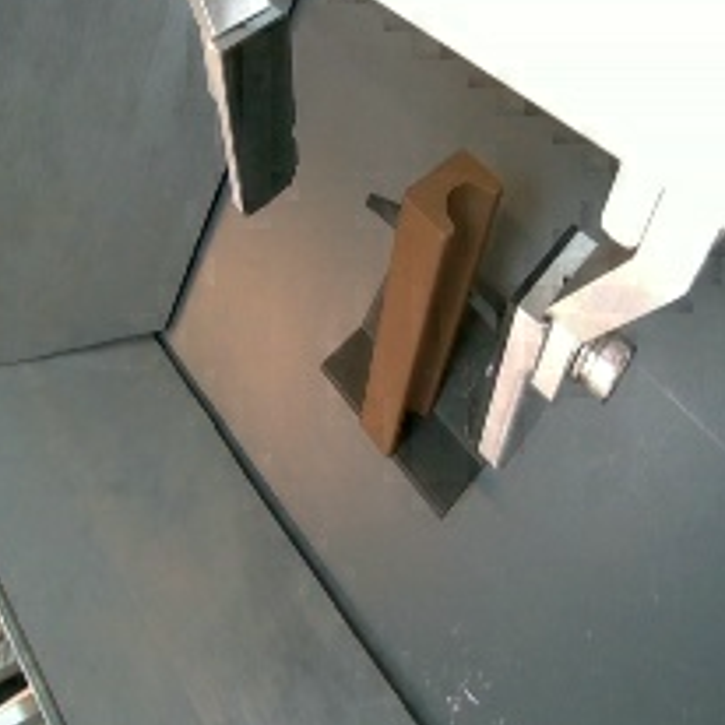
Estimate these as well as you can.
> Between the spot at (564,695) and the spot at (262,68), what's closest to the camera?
spot at (262,68)
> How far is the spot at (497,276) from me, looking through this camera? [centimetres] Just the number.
37.4
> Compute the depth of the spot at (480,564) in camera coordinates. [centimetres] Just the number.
38.6
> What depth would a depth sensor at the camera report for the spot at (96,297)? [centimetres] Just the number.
51.0
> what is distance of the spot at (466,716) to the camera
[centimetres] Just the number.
39.5
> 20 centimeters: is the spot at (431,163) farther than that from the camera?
Yep.
